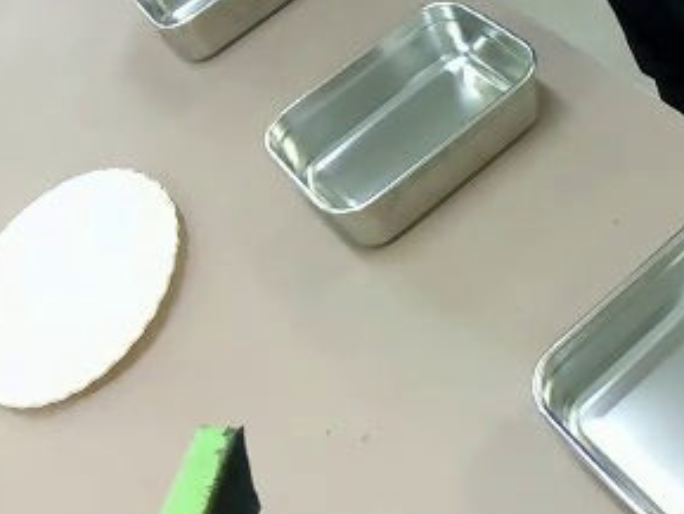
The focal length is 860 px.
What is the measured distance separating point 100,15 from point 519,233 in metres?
0.596

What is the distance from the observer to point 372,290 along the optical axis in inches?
22.54

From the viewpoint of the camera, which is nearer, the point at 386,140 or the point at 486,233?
the point at 486,233

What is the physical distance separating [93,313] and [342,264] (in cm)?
20.7

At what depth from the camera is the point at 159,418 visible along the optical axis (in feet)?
1.903

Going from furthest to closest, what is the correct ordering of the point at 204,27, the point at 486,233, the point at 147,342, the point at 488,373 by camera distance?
the point at 204,27
the point at 147,342
the point at 486,233
the point at 488,373

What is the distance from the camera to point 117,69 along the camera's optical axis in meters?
0.844

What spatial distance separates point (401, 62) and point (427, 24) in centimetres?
3.5

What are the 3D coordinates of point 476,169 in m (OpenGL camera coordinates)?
(0.093, 0.060, -0.582)

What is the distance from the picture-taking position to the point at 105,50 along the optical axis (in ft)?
2.858

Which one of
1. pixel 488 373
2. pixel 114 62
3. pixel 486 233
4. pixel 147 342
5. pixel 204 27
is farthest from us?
pixel 114 62

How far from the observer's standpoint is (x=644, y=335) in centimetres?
46.9

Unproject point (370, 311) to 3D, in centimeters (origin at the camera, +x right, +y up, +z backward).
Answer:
(1.8, -3.6, -56.3)

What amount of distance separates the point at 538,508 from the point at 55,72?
69.6 centimetres

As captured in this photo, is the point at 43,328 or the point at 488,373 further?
the point at 43,328

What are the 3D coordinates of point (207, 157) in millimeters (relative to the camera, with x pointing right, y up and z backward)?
(-114, 82, -713)

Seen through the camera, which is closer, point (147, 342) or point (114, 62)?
point (147, 342)

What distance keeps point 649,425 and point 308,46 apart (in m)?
0.456

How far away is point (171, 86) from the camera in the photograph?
0.787 metres

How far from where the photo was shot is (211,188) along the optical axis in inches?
27.07

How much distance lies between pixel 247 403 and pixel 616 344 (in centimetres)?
24.2

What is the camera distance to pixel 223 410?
0.565 metres

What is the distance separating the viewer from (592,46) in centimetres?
182.4
